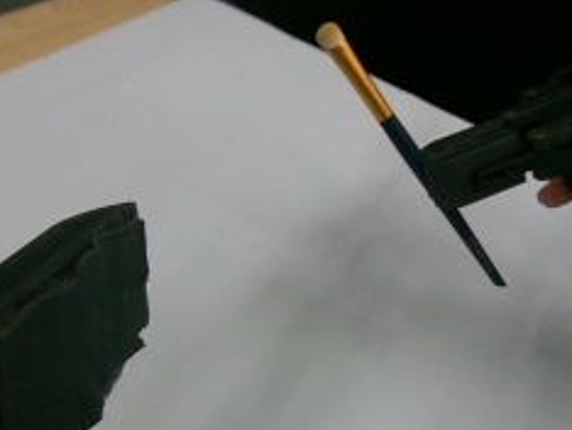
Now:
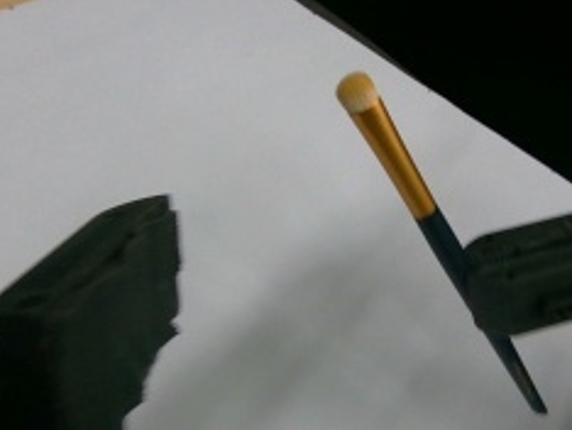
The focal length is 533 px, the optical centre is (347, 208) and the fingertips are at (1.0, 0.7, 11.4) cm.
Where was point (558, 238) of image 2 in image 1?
[484, 133]
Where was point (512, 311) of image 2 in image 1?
[456, 185]
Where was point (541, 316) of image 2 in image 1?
[476, 185]
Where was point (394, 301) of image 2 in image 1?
[389, 248]
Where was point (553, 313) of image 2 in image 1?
[484, 180]
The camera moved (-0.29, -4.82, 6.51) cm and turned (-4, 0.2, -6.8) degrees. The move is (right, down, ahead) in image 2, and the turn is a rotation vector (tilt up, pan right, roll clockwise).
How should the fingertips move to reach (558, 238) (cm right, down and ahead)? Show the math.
In image 1: (484, 133)
Lens distortion: small
Without the rotation = (484, 133) rotated by (4, -0.2, 6.8) degrees = (494, 112)
Shift in y = 112 - 238 = -126 px
Pixels from centre = 112 - 208 = -96 px
Depth = (focal length * move down - pixels from centre * move ahead) / shift = (533 * (-4.82) - (-96) * 6.51) / (-126) = (-2569.06 - (-624.96)) / (-126) = -1944.1 / (-126) = 15.4 cm
Right of the camera = (x - centre x) * depth / focal length = (558 - 347) * 15.4 / 533 = 6.1 cm
Down from the camera = (y - centre y) * depth / focal length = (238 - 208) * 15.4 / 533 = 0.9 cm
Offset = (right, down, depth) - fingertips = (6.1, 0.9, 15.4) - (1.0, 0.7, 11.4) = (5.1, 0.2, 4.0) cm
Would the fingertips close on that exact spot? no
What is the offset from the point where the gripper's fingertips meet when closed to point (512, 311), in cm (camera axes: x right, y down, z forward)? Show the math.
In image 1: (456, 185)
Lens distortion: small
Without the rotation = (456, 185) rotated by (4, -0.2, 6.8) degrees = (459, 161)
Shift in y = 161 - 311 = -150 px
Pixels from centre = 161 - 208 = -47 px
Depth = (focal length * move down - pixels from centre * move ahead) / shift = (533 * (-4.82) - (-47) * 6.51) / (-150) = (-2569.06 - (-305.97)) / (-150) = -2263.09 / (-150) = 15.1 cm
Right of the camera = (x - centre x) * depth / focal length = (512 - 347) * 15.1 / 533 = 4.7 cm
Down from the camera = (y - centre y) * depth / focal length = (311 - 208) * 15.1 / 533 = 2.9 cm
Offset = (right, down, depth) - fingertips = (4.7, 2.9, 15.1) - (1.0, 0.7, 11.4) = (3.7, 2.2, 3.7) cm
Would the fingertips close on that exact spot? no
